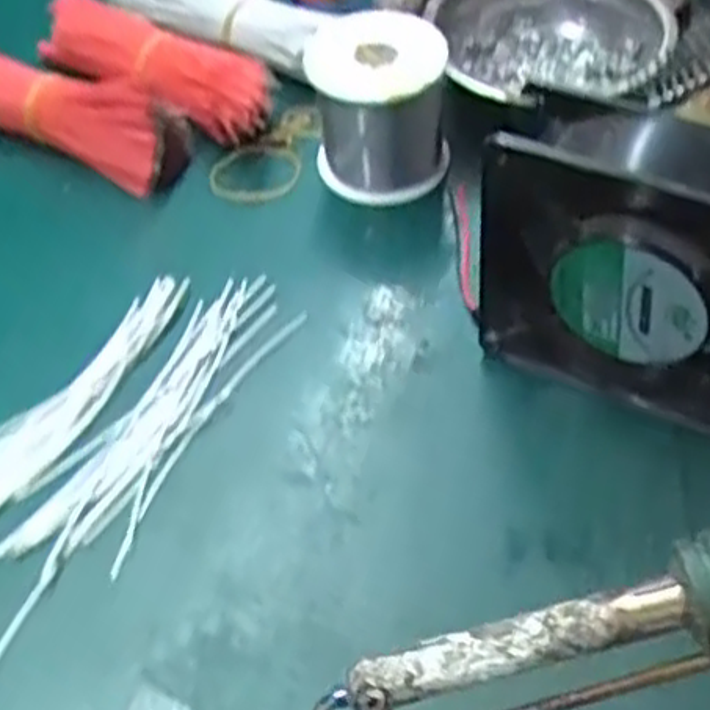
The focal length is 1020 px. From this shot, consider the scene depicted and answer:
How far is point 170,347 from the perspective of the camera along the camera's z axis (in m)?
0.452

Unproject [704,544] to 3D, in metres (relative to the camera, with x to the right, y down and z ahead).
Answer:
(0.080, 0.044, 0.233)

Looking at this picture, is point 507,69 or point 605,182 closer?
point 605,182

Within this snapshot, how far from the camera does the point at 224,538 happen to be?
0.395 m

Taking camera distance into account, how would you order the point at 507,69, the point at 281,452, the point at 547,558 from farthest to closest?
the point at 507,69 → the point at 281,452 → the point at 547,558

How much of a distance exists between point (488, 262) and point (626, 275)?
0.059 metres

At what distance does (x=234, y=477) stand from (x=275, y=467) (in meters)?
0.016

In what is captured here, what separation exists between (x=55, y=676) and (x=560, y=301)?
0.745ft

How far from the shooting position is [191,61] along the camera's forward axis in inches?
20.86

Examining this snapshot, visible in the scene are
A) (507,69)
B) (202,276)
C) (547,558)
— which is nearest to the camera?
(547,558)

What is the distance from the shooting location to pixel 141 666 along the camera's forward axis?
0.364m

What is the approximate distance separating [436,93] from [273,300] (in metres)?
0.124

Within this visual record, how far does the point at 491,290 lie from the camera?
1.355ft

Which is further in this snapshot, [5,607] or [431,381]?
[431,381]

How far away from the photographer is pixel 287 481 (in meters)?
0.408

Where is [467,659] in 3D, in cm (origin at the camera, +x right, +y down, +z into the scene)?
(2.6, 7.1, 24.1)

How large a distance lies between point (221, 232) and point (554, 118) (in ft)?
0.625

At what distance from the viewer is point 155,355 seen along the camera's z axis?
0.450m

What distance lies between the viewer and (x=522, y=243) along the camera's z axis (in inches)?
15.14

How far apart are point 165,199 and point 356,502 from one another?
0.203 metres

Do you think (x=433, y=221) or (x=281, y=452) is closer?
(x=281, y=452)

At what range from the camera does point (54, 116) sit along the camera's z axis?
20.59 inches

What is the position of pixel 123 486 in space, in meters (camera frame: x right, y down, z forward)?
(-0.091, 0.051, 0.407)
